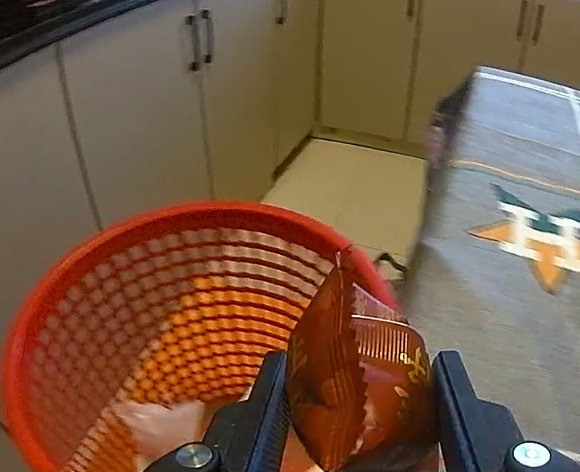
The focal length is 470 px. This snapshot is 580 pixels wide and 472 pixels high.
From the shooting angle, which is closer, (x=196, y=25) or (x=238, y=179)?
(x=196, y=25)

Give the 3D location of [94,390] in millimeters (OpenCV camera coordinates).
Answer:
(-130, 98, 277)

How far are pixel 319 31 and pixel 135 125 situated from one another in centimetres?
97.9

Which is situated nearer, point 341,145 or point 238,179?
point 238,179

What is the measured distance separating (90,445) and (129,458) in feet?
0.109

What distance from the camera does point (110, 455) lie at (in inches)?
9.88

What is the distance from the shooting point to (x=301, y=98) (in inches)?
64.65

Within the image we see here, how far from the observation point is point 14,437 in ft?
0.567

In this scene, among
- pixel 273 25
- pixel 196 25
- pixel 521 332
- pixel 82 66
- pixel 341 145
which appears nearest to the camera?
pixel 521 332

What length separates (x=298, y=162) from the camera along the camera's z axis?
5.734 feet

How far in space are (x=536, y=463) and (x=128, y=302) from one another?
0.931 feet

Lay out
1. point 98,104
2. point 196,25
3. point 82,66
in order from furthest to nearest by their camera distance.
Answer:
point 196,25 → point 98,104 → point 82,66

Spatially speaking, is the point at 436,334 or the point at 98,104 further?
the point at 98,104

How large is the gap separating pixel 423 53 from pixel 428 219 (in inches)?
55.04

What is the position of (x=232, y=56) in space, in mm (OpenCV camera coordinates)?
(-156, -452, 1137)

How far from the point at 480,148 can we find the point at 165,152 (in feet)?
2.520

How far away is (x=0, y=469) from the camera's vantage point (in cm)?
64.9

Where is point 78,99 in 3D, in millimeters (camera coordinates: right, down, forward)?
(-360, -224, 714)

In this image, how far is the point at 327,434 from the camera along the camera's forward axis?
0.295ft

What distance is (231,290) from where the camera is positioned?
32.9 centimetres

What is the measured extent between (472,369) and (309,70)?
1575mm

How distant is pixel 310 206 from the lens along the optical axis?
5.058ft

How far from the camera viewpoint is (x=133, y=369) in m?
0.311
